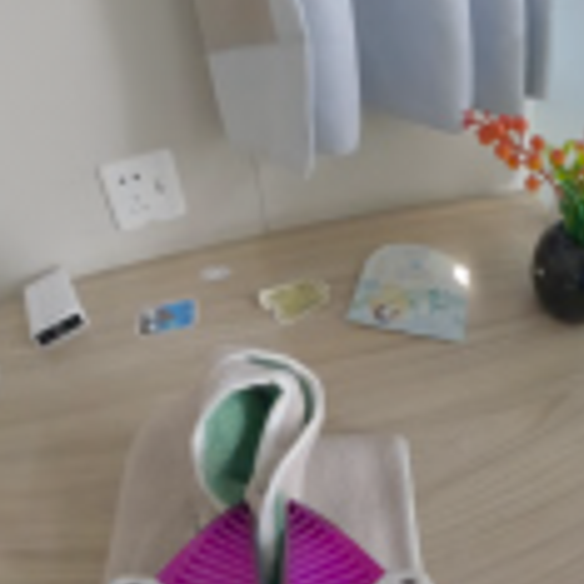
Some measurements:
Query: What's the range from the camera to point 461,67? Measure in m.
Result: About 0.349 m
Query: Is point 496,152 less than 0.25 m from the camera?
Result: No
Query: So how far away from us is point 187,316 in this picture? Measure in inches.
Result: About 17.5 in
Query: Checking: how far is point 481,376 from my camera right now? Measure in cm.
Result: About 34.6 cm
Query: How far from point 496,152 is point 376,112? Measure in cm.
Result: About 21.0 cm
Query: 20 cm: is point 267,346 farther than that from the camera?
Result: Yes
